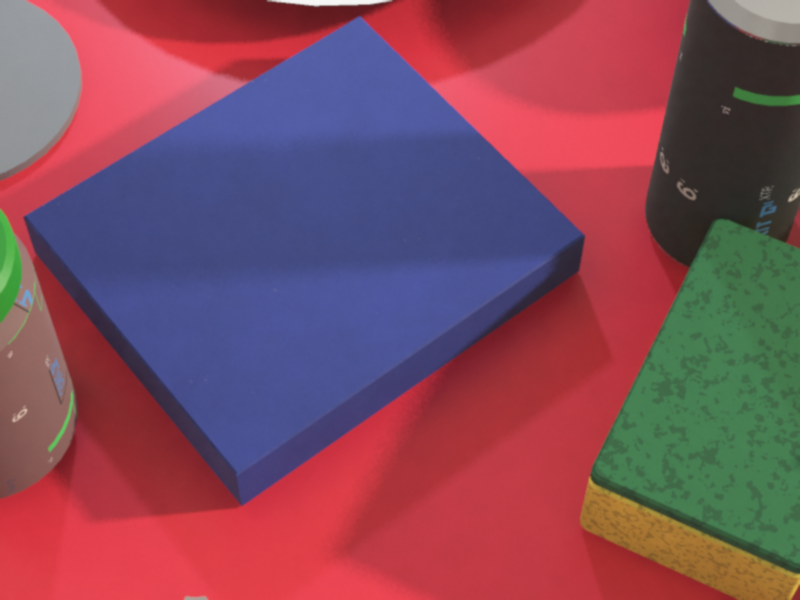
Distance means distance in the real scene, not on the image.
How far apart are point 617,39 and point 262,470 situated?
23.6 centimetres

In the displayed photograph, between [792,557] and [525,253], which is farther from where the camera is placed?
[525,253]

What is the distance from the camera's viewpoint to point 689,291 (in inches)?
21.72

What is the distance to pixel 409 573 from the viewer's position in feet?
1.780

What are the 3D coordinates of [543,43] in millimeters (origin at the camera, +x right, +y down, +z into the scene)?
(56, -101, 661)

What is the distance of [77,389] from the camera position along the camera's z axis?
578 millimetres

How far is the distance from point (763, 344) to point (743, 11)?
0.365 ft

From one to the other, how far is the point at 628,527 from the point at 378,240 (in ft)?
0.432

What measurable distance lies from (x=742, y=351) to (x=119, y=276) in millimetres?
210

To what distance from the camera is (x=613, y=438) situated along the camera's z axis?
523mm

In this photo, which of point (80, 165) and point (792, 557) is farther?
point (80, 165)

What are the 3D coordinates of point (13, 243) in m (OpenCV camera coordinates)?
(-0.111, -0.016, 0.484)

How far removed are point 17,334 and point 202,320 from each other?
8.7cm

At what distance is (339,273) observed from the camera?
1.884ft

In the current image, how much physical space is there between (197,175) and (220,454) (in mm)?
111

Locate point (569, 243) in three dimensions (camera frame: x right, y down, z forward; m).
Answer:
(0.059, -0.020, 0.581)

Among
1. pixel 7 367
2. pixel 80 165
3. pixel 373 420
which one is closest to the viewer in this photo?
pixel 7 367

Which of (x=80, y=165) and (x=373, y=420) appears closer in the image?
(x=373, y=420)

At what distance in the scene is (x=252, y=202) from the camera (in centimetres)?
59.0

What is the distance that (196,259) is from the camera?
1.893 ft

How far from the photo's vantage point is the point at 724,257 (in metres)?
0.559

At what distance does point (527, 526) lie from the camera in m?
0.551

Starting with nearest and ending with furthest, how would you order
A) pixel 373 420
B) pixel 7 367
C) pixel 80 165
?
pixel 7 367 → pixel 373 420 → pixel 80 165
